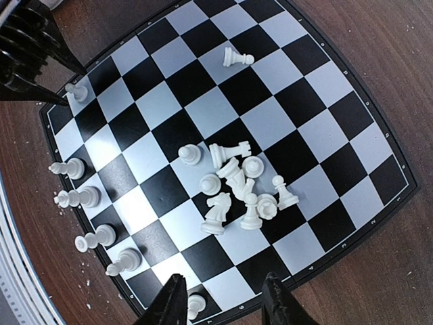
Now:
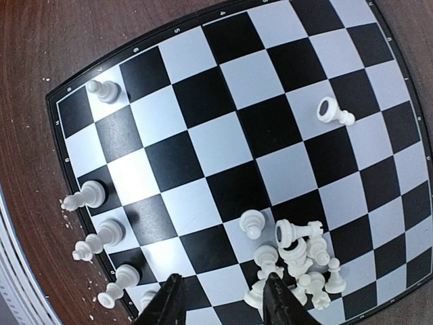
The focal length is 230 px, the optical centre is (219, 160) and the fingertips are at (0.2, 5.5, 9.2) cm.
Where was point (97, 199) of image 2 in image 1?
[78, 170]
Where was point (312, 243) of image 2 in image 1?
[246, 162]
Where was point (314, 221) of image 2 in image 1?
[241, 142]
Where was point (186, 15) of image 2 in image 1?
[127, 31]
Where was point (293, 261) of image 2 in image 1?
[232, 180]
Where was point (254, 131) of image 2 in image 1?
[179, 88]
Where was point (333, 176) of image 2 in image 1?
[251, 104]
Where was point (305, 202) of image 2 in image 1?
[232, 130]
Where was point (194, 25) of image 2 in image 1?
[132, 36]
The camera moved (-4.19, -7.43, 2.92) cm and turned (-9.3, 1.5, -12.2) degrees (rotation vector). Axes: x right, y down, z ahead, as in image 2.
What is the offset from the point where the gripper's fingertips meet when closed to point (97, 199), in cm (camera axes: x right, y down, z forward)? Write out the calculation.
In image 1: (78, 170)
Lens distortion: too large to triangulate
Depth by eye: about 14.2 cm
Right of the camera: about -8.4 cm
Down from the camera: about 2.7 cm
From the fingertips = (right, down, depth) - fingertips = (-8.4, 2.7, 14.2) - (0.2, 5.5, 9.2) = (-8.6, -2.8, 5.0) cm
Between the fingers? no
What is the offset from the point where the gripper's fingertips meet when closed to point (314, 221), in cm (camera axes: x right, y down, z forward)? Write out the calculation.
In image 1: (241, 142)
Lens distortion: noticeable, but triangulation still works here
With the camera's turn undone = (241, 142) rotated by (9.3, -1.5, 12.2) degrees = (243, 109)
Parallax in y = 109 - 221 = -112 px
Pixels from centre = 109 - 160 = -51 px
Depth = (focal length * move down - pixels from centre * move ahead) / parallax = (230 * (-7.43) - (-51) * 2.92) / (-112) = (-1708.9 - (-148.92)) / (-112) = -1559.98 / (-112) = 13.9 cm
Right of the camera: about 6.2 cm
Down from the camera: about 4.0 cm
From the fingertips = (right, down, depth) - fingertips = (6.2, 4.0, 13.9) - (0.2, 5.5, 9.2) = (6.0, -1.5, 4.7) cm
Between the fingers? no
